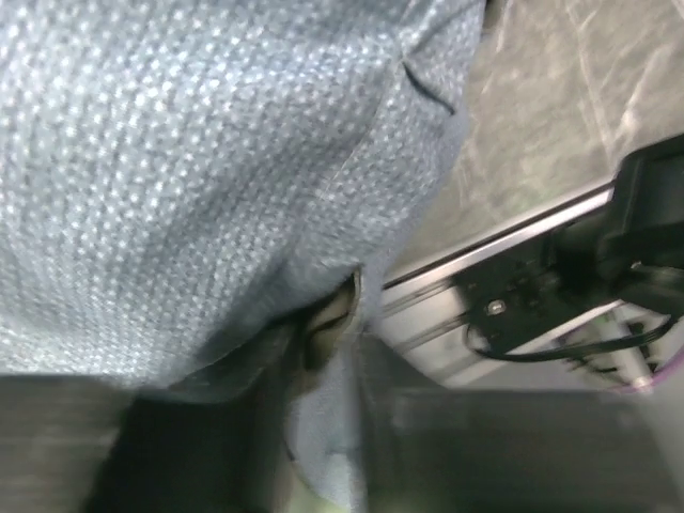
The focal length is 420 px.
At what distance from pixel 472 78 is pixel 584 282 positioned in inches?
7.62

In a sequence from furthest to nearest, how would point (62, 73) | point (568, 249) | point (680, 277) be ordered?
point (568, 249)
point (680, 277)
point (62, 73)

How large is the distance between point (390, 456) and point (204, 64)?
0.074 m

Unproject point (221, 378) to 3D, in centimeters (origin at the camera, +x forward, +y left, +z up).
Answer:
(8.0, 2.3, -2.3)

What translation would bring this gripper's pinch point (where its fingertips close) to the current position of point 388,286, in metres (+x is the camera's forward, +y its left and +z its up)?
(0.174, -0.043, -0.004)

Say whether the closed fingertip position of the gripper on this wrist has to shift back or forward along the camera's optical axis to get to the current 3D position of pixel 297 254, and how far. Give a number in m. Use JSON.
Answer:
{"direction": "back", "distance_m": 0.055}

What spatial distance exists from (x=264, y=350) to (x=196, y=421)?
46mm

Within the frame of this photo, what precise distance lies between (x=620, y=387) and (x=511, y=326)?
0.329 feet

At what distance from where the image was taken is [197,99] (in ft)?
0.223

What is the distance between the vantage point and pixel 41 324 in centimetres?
8.8

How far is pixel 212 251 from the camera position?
0.085 meters

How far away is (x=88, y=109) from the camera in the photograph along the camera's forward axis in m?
0.066

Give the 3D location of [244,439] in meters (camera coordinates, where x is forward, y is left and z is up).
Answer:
(0.091, 0.021, -0.040)

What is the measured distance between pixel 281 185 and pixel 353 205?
0.016 m

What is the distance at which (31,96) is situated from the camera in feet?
0.203

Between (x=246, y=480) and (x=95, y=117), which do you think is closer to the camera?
(x=95, y=117)

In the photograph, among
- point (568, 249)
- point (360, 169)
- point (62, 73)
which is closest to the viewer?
point (62, 73)

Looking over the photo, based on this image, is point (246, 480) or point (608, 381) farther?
point (608, 381)

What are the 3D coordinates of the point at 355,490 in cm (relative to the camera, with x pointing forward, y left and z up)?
(25.1, -0.9, -13.9)

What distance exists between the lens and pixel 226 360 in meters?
0.091

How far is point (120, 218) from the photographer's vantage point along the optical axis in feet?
0.240

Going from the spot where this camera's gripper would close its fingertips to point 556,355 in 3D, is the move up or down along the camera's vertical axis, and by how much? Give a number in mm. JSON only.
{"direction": "down", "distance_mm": 49}

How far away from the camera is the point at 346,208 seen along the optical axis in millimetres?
90

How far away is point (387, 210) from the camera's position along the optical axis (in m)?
0.093

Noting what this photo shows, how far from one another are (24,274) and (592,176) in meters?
0.397

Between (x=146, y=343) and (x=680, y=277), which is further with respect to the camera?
(x=680, y=277)

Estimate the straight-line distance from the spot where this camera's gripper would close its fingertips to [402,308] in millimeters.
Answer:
179
